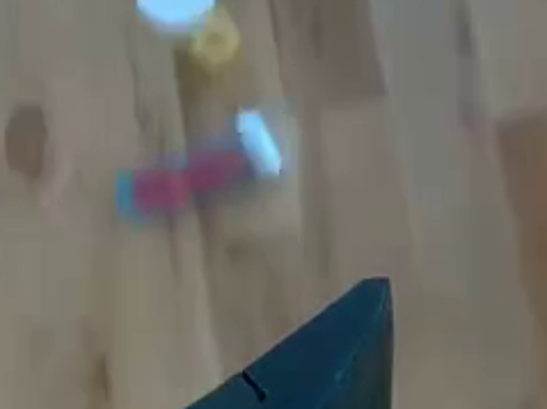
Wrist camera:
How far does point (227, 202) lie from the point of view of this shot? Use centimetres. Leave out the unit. 32.9
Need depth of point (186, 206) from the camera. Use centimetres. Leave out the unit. 33.2
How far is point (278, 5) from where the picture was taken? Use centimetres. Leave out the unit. 33.5
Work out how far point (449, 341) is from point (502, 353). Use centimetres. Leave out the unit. 2.3
